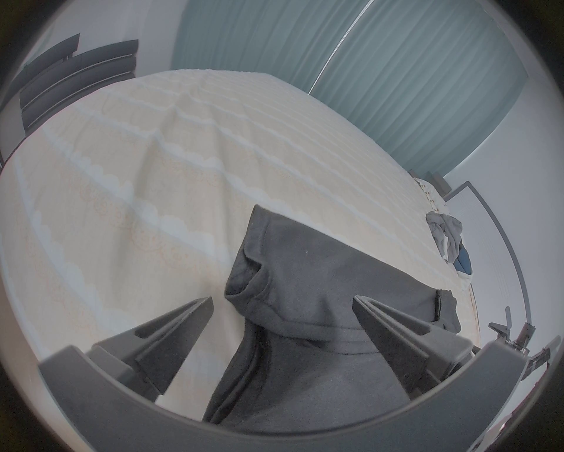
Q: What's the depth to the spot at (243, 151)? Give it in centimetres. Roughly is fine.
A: The depth is 18 centimetres.
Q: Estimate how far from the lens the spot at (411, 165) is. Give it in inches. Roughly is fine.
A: Close to 49 inches.
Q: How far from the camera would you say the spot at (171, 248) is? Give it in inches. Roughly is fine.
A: Approximately 4 inches.
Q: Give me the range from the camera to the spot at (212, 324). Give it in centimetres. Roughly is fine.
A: 8 centimetres or so.
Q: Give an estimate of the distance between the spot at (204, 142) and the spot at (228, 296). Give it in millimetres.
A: The distance is about 172 millimetres.
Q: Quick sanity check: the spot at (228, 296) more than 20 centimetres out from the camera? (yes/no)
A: no
